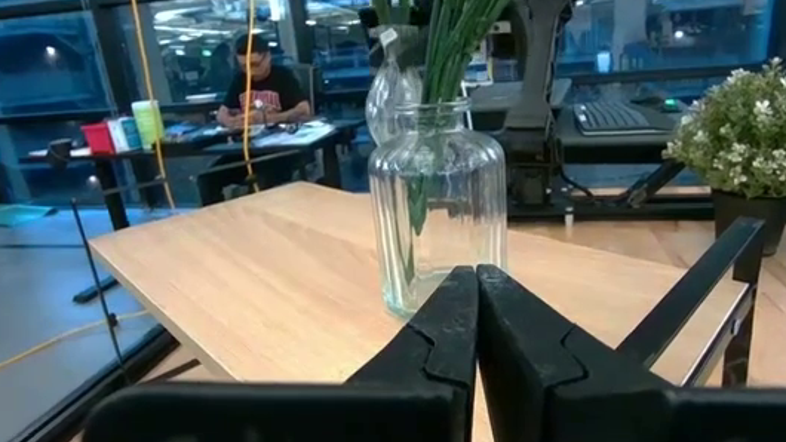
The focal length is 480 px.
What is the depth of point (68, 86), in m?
3.54
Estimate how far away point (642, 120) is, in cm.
109.7
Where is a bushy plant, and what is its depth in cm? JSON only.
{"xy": [764, 143], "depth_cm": 51.2}
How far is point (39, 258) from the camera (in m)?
3.03
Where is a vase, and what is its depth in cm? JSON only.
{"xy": [438, 165], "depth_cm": 20.6}
